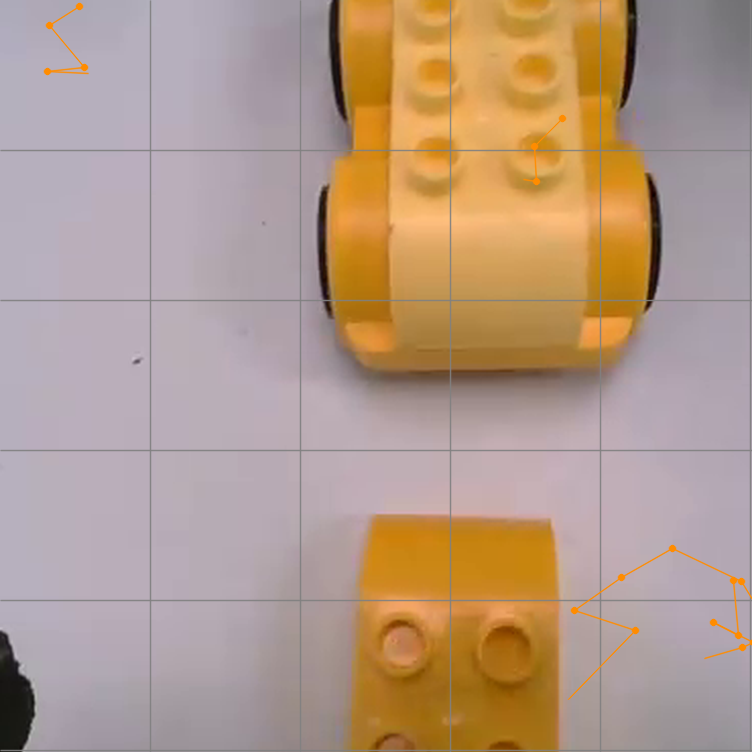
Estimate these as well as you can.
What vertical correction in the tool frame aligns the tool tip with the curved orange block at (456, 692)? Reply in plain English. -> You need 2 centimetres down.
